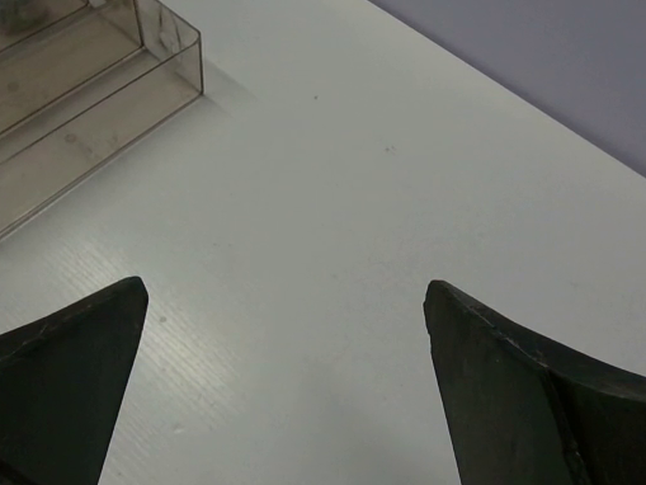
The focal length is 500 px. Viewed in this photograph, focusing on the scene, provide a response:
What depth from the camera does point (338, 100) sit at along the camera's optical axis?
1.463 feet

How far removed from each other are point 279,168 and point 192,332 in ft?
0.489

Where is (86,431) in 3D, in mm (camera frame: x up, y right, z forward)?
(-42, -53, 109)

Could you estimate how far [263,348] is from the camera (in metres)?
0.337

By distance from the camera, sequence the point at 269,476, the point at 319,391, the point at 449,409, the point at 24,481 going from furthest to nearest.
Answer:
the point at 319,391, the point at 269,476, the point at 449,409, the point at 24,481

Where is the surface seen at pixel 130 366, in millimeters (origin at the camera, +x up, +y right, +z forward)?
(-34, -53, 136)

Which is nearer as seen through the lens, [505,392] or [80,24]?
[505,392]

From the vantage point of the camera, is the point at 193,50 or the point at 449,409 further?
the point at 193,50

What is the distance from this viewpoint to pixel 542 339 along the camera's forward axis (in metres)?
0.100

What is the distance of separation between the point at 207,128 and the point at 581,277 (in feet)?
1.061

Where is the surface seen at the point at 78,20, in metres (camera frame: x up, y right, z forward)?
(0.207, -0.229, 0.448)

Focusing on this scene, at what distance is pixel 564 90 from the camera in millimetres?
456

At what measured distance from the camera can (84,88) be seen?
41.4cm

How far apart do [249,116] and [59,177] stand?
0.160 m

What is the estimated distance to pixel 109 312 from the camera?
0.121m

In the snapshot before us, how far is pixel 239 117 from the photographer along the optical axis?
0.423 meters

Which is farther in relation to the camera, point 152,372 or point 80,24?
point 80,24

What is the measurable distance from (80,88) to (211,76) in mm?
112

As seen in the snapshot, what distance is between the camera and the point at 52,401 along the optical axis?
0.309ft

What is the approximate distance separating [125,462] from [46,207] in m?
0.192

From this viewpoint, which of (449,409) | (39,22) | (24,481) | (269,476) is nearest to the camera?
(24,481)

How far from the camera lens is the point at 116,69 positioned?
0.428 meters

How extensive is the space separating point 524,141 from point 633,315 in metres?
0.169
